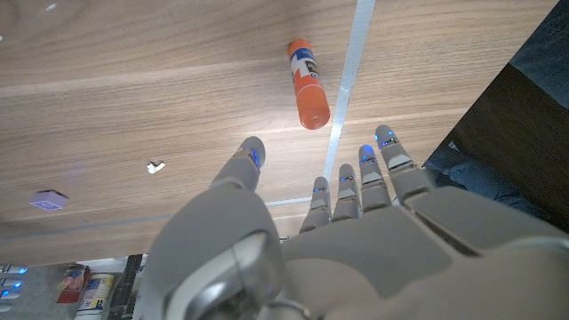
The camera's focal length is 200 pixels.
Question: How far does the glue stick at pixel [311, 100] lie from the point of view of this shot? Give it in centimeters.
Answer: 16.6 cm.

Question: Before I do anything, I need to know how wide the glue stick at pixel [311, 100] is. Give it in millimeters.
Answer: 23 mm or so.

